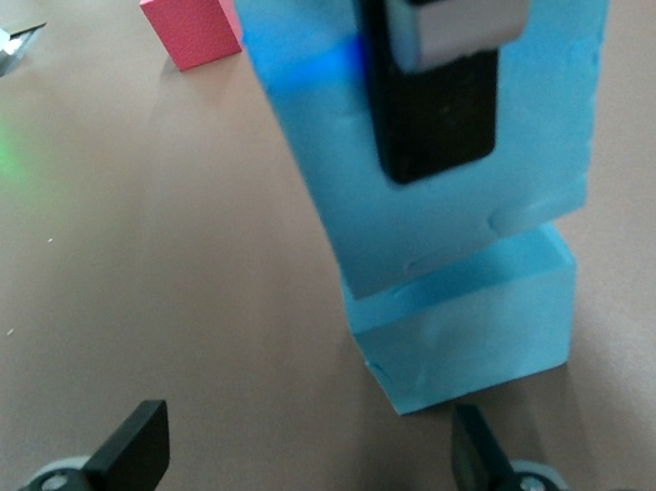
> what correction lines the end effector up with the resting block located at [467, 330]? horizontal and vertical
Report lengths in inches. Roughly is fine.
It needs 2 inches to the right and 1 inch up.
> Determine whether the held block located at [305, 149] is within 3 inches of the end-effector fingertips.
no
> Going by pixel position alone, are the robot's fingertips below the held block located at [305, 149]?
Yes.
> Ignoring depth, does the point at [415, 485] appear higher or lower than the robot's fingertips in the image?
In the image, the point at [415, 485] appears lower than the robot's fingertips.
